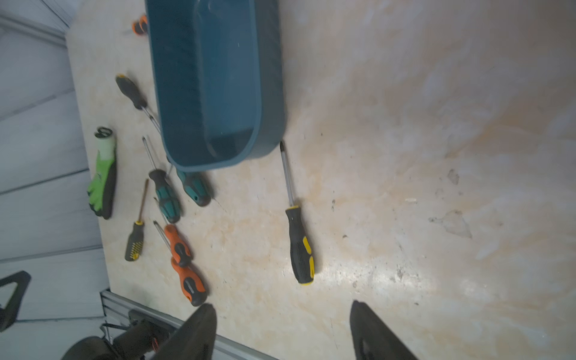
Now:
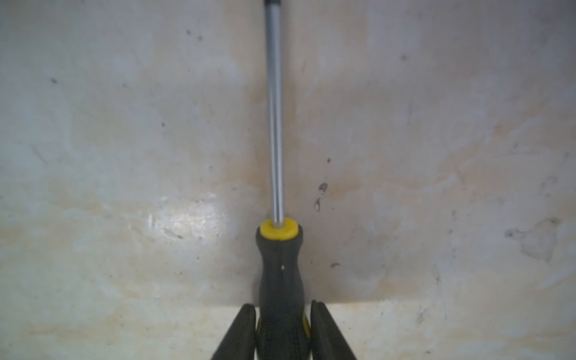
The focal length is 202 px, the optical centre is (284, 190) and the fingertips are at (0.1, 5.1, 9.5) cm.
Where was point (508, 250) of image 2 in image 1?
[436, 229]
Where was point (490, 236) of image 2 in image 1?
[420, 221]
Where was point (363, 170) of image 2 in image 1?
[347, 194]
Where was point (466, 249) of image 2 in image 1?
[409, 228]
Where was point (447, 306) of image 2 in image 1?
[414, 266]
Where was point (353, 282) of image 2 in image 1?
[355, 246]
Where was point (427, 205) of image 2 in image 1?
[379, 206]
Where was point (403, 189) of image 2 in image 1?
[365, 200]
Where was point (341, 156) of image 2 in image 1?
[338, 189]
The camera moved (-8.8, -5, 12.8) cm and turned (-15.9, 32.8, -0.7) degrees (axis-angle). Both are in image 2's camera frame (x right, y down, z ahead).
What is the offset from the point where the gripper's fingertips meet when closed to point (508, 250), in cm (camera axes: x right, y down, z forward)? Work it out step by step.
Same point in image 1: (436, 229)
Lens distortion: small
Corrected for the turn = (436, 229) rotated by (15.9, -32.8, 0.7) degrees = (297, 170)
Disparity in x = 297 - 508 = -211 px
Pixels from centre = 297 - 284 = 13 px
Depth = (focal length · move right - pixels from centre · move ahead) / disparity = (202 · (-8.8) - 13 · 12.8) / (-211) = (-1777.6 - 166.4) / (-211) = -1944 / (-211) = 9.2 cm
Right of the camera ≈ 10.3 cm
Down from the camera ≈ 2.5 cm
Offset = (right, down, depth) - fingertips = (10.3, 2.5, 9.2) - (0.1, 5.1, 9.5) = (10.2, -2.6, -0.3) cm
Between the fingers? no
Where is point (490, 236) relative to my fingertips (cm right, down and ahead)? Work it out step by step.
Same point in image 1: (420, 221)
Lens distortion: small
Corrected for the turn = (420, 221) rotated by (15.9, -32.8, 0.7) degrees = (287, 163)
Disparity in x = 287 - 490 = -203 px
Pixels from centre = 287 - 284 = 3 px
Depth = (focal length · move right - pixels from centre · move ahead) / disparity = (202 · (-8.8) - 3 · 12.8) / (-203) = (-1777.6 - 38.4) / (-203) = -1816 / (-203) = 8.9 cm
Right of the camera ≈ 9.1 cm
Down from the camera ≈ 1.9 cm
Offset = (right, down, depth) - fingertips = (9.1, 1.9, 8.9) - (0.1, 5.1, 9.5) = (9.0, -3.2, -0.6) cm
Between the fingers? no
